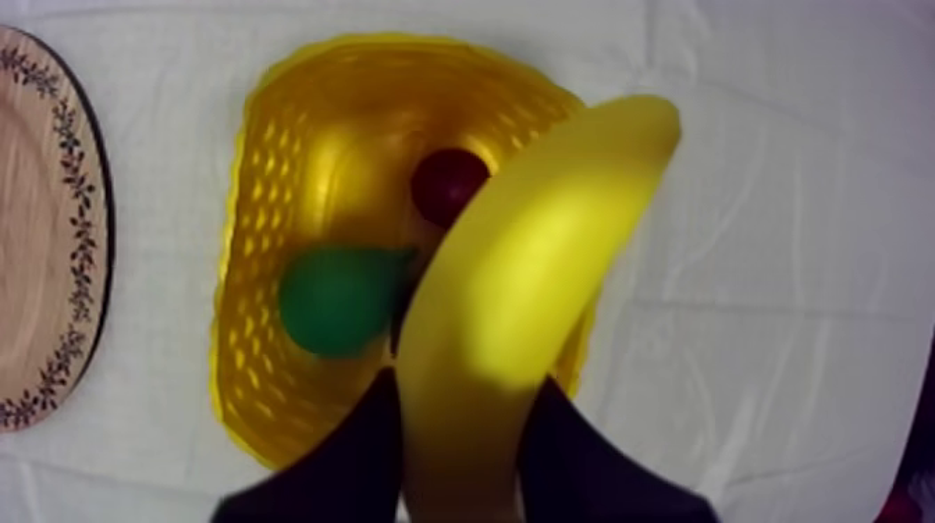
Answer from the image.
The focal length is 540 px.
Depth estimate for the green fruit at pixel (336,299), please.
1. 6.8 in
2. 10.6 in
2. 10.6 in
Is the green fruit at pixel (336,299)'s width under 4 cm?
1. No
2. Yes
1. No
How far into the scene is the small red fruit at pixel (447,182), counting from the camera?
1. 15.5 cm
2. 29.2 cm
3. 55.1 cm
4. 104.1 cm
2. 29.2 cm
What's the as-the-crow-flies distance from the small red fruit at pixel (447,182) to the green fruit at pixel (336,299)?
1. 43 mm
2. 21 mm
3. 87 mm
3. 87 mm
